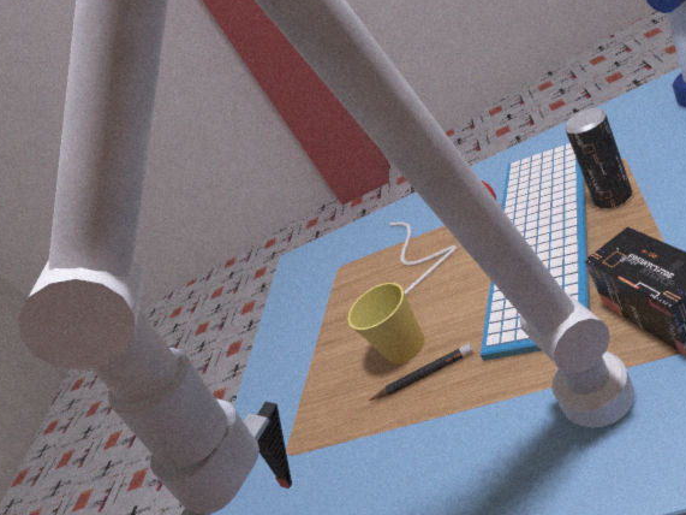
Input: Who's farther from the camera here, the cup at [393, 331] or the box at [661, 289]? Answer in a sentence.
Output: Of the pair the cup at [393, 331] and the box at [661, 289], the one farther out is the cup.
Input: Which of point [185, 503] and point [324, 477] is at the greater distance from the camera? Answer in a sentence.
Output: Between point [185, 503] and point [324, 477], the object deeper in the scene is point [324, 477].
Input: does the camera sit more than 52 centimeters from the can at [598, 158]
Output: Yes
Input: How much further from the camera does point [589, 294] appear to be than point [601, 343]? Use centimeters. Answer in a sentence.
Output: From the viewpoint, point [589, 294] is farther than point [601, 343] by approximately 17.5 centimeters.
Input: How far is the marker at [424, 371] from me, looking through this camera? Use centimeters. Answer in a sentence.
Output: As far as I can tell, the marker at [424, 371] is 70.9 centimeters from the camera.
